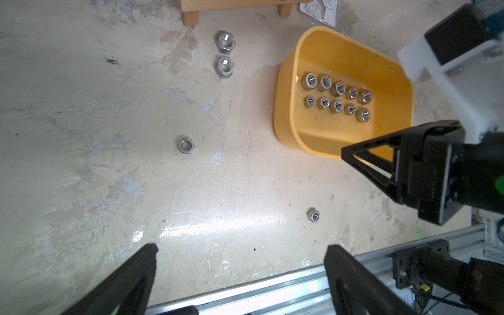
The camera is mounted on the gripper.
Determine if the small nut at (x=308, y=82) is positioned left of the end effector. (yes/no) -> No.
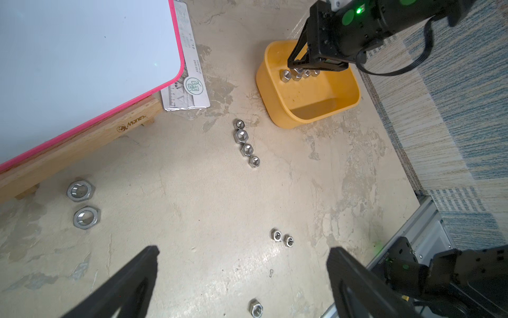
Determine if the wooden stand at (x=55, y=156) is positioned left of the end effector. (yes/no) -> Yes.
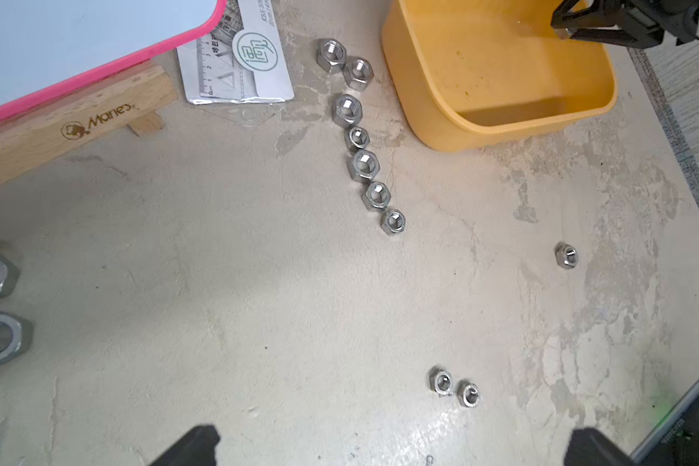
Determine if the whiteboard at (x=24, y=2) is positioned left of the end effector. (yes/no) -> Yes.
